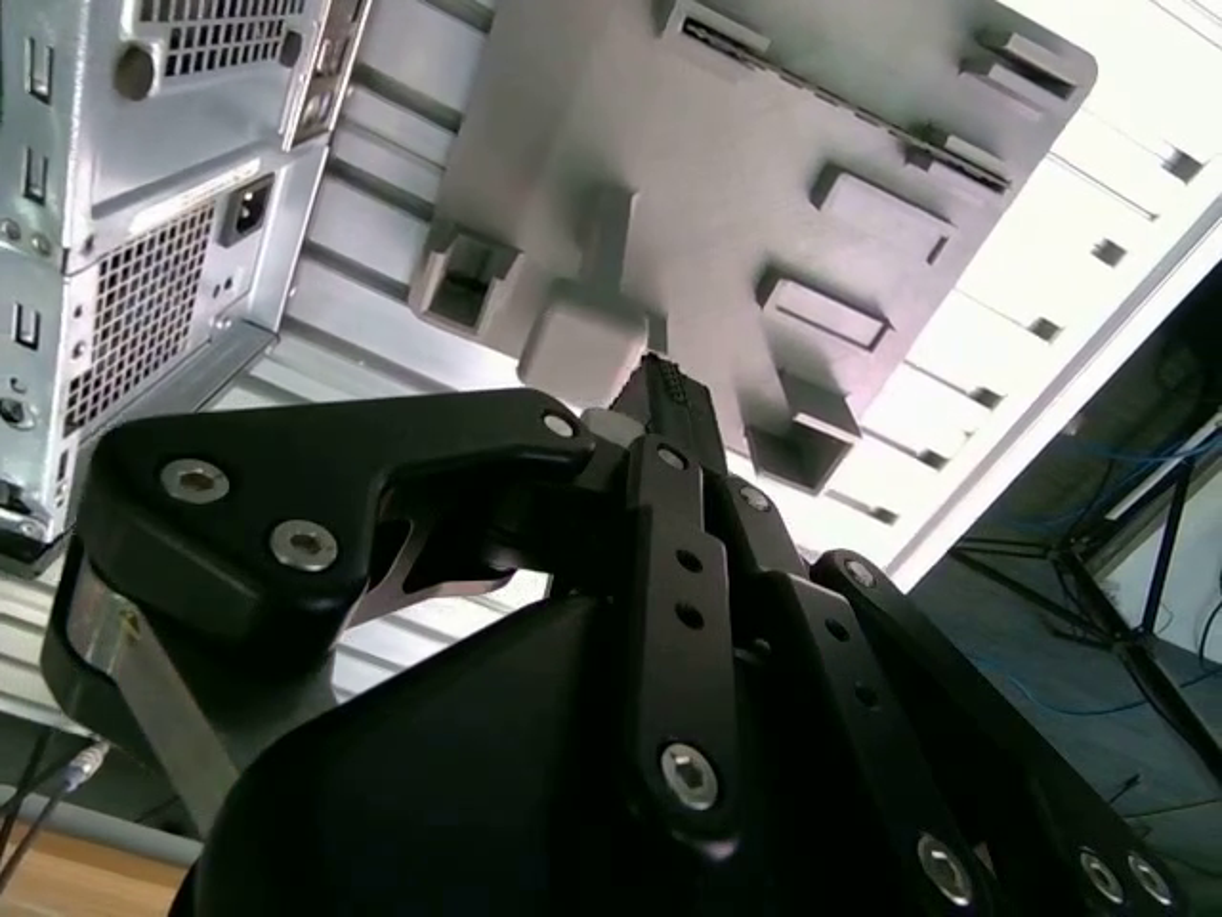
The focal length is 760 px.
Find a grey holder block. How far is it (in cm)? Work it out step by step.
Position in the image: (464, 277)
Opposite edges: (419, 264), (506, 299)
Size in the image = √((506 - 419)² + (299 - 264)²) = 94 px
True size ≈ 3.6 cm
Distance from the camera = focal length · true size / size in the image = 760 · 3.6 / 94 = 29.1 cm
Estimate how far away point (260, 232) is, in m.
0.313
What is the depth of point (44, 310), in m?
0.172
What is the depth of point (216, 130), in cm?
20.7
